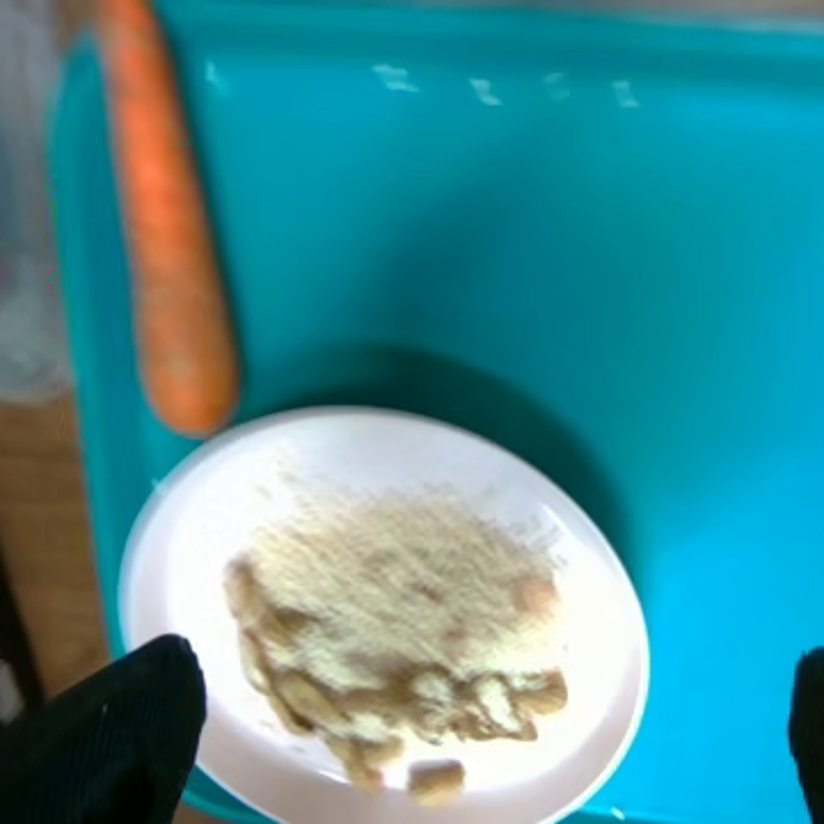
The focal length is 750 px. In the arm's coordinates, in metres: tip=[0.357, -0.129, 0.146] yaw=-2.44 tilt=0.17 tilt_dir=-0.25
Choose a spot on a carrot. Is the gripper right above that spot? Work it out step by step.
Carrot: at (184, 323)
Going straight down, the gripper lands at: (541, 369)
Gap right in the image ~ -0.106 m
Gap up in the image ~ 0.017 m
Image right, in the arm's axes = (cos(yaw), sin(yaw)) = (cos(-2.44), sin(-2.44)) = (-0.764, -0.645)
Image up, in the arm's axes = (-sin(yaw), cos(yaw)) = (0.645, -0.764)
Move = gap right * image right + gap up * image up = -0.106 * (-0.764, -0.645) + 0.017 * (0.645, -0.764) = (0.092, 0.055) m
Target = tip + move = (0.357, -0.129) + (0.092, 0.055) = (0.449, -0.074) m
Length of the move = sqrt(0.092**2 + 0.055**2) = 0.107 m
Lined up (within 0.02 m)? 0.107 >= 0.02, so no
